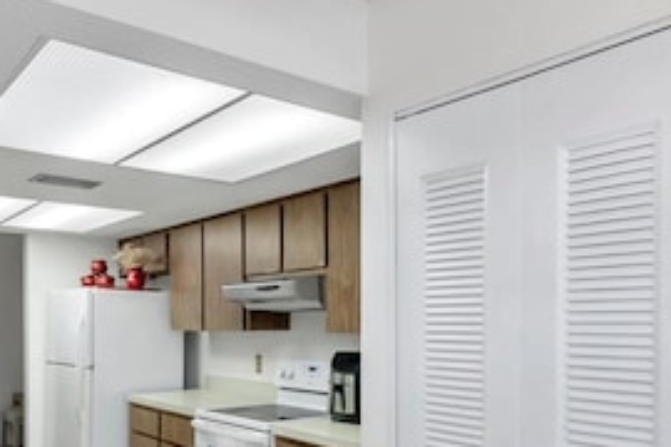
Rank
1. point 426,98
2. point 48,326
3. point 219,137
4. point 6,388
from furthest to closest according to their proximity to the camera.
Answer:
point 6,388 → point 48,326 → point 219,137 → point 426,98

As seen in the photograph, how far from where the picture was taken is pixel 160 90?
2.33 metres

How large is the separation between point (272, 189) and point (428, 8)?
1719 millimetres

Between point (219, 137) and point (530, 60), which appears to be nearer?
point (530, 60)

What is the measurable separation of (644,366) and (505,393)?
0.37m

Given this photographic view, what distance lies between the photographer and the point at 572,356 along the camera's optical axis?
151 cm

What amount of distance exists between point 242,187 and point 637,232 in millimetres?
2348

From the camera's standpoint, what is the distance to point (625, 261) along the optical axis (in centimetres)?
144

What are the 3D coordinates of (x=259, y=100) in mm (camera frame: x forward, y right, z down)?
(2418, -260, -407)

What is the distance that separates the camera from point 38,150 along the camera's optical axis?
2.87m

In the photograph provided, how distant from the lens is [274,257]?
3.72 m

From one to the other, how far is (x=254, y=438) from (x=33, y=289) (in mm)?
2915

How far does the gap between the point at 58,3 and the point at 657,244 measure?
1.36m

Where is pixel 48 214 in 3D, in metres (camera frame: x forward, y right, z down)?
(4.53, -1.89, -0.03)

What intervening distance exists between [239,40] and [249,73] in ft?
0.34

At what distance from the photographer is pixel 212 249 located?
4.33 m

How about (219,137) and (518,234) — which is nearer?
(518,234)

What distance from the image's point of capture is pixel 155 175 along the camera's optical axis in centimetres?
329

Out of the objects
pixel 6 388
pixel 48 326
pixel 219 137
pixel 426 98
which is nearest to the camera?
pixel 426 98

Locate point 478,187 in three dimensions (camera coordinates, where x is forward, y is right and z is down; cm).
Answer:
(178, 38, -8)

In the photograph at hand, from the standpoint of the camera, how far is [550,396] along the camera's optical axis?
60.5 inches

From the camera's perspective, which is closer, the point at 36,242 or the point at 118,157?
the point at 118,157

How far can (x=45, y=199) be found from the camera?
3896 millimetres
